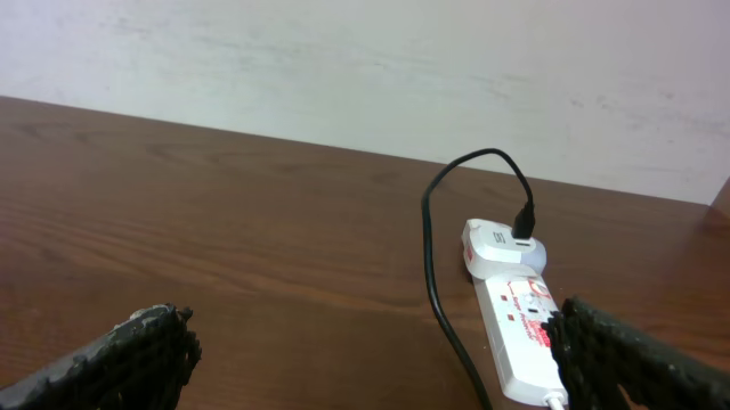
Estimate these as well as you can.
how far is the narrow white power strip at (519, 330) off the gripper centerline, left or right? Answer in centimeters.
Right by 12.6 cm.
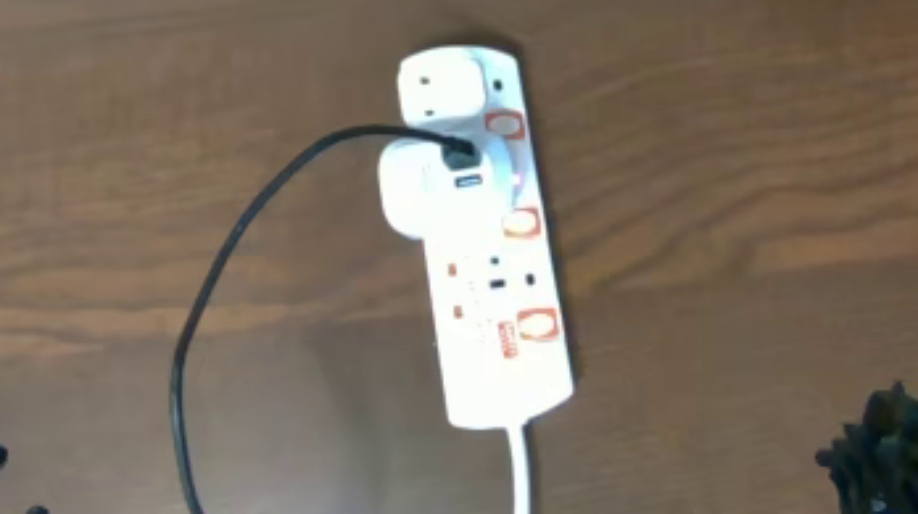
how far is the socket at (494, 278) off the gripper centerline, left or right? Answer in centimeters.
Right by 5.3 cm.
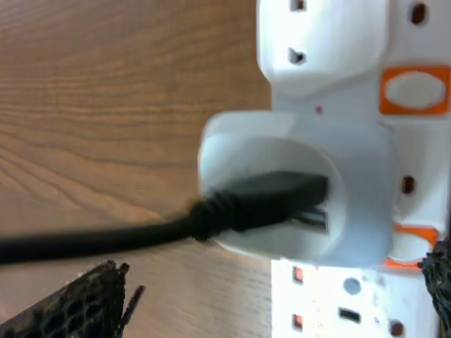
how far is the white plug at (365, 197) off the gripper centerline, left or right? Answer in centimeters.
Right by 2.7 cm.
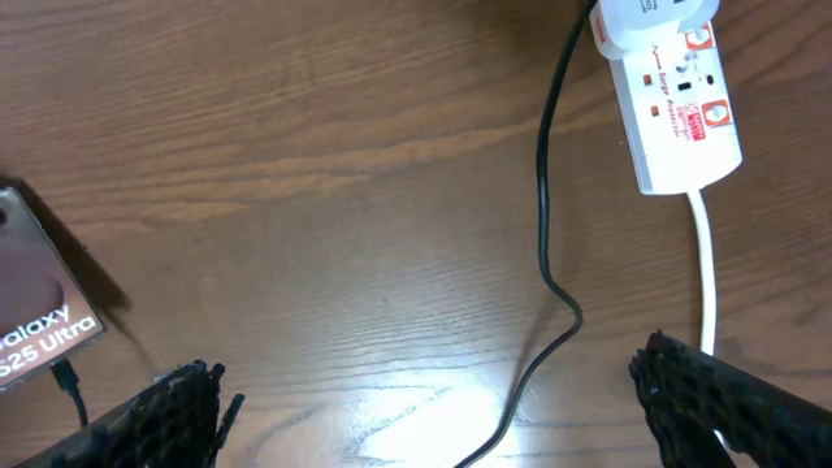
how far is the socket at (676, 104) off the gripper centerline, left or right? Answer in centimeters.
Right by 18.1 cm.
